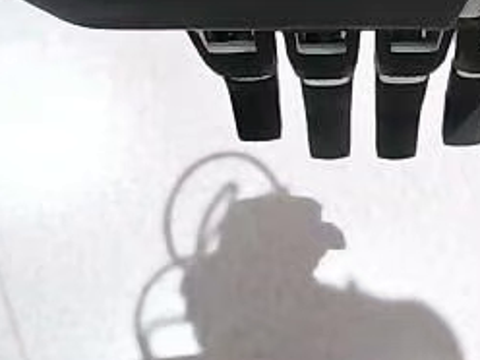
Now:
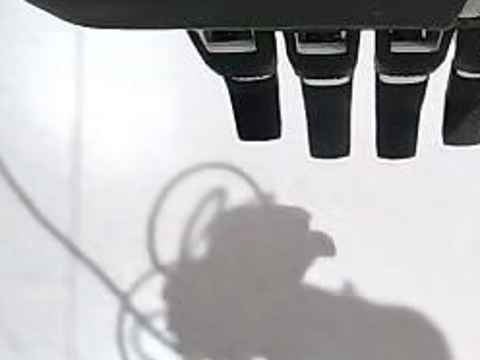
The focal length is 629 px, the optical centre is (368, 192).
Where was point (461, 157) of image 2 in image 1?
hidden
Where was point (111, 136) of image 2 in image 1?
[4, 172]
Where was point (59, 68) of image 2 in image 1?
out of view
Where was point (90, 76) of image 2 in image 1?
out of view
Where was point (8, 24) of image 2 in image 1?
out of view
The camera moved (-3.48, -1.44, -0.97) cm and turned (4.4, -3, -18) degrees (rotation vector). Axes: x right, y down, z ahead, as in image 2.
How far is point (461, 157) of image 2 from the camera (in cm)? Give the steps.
In image 1: hidden, so can't triangulate
Depth by eye ≈ 58.6 cm
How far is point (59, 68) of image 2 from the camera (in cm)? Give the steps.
In image 1: out of view, so can't triangulate
Depth by eye ≈ 54.7 cm
